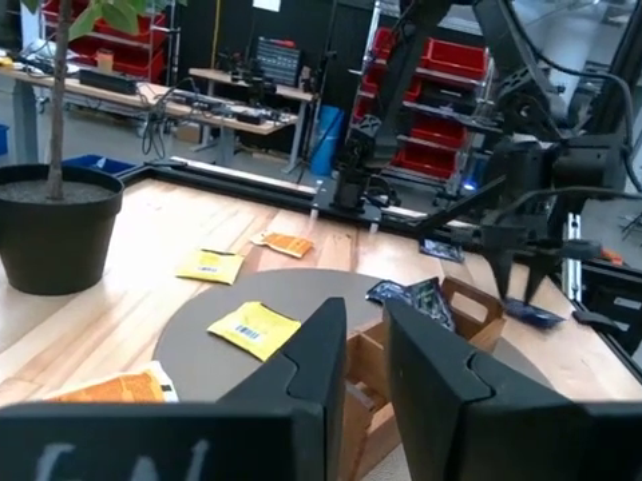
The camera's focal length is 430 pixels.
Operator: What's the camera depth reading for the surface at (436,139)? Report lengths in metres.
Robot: The depth of the surface at (436,139) is 4.09 m.
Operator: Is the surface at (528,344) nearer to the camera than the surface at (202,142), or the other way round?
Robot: When the surface at (202,142) and the surface at (528,344) are compared by distance to the camera, the closer is the surface at (528,344).
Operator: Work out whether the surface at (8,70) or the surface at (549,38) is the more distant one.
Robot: Measured from the camera, the farther of the surface at (8,70) and the surface at (549,38) is the surface at (549,38).
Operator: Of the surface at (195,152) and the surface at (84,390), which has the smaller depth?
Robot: For the surface at (195,152) versus the surface at (84,390), closer to the camera is the surface at (84,390).
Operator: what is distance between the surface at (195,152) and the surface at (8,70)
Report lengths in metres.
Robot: From the surface at (195,152) to the surface at (8,70) it is 1.55 m.
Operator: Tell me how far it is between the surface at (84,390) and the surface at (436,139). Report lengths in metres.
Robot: A string stretched from the surface at (84,390) to the surface at (436,139) would measure 4.13 m.
